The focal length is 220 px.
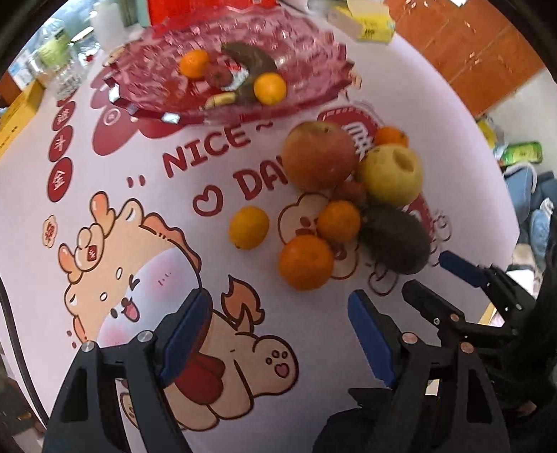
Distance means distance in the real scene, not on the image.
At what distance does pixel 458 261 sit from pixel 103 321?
0.353m

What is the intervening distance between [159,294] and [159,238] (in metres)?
0.051

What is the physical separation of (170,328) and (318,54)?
1.024 feet

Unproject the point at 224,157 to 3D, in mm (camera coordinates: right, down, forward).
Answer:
(-55, -70, 210)

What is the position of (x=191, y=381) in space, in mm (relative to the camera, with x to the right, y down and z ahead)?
(-81, 144, 156)

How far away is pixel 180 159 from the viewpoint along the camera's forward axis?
20.2 cm

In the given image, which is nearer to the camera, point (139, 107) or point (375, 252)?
point (139, 107)

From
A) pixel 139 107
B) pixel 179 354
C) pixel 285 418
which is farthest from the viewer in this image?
pixel 285 418

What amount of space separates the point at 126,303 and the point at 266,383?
0.499 feet

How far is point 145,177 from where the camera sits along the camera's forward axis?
0.627 feet

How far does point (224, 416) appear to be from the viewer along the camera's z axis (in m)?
0.151

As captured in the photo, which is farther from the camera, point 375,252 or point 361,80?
point 361,80

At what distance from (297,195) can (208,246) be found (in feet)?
0.317

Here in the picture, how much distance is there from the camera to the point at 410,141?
0.269 m

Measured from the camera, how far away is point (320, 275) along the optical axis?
167 millimetres

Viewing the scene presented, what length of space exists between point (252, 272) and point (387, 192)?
0.468 ft

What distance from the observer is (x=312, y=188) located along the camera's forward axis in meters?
0.194

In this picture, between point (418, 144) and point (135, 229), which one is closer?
point (135, 229)

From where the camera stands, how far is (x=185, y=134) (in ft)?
0.685

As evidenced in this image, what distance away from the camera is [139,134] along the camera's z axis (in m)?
0.200

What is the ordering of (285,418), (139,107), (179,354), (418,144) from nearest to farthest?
(179,354)
(139,107)
(285,418)
(418,144)

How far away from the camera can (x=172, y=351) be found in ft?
0.217

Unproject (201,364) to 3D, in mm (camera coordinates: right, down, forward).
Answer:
(-70, 124, 162)
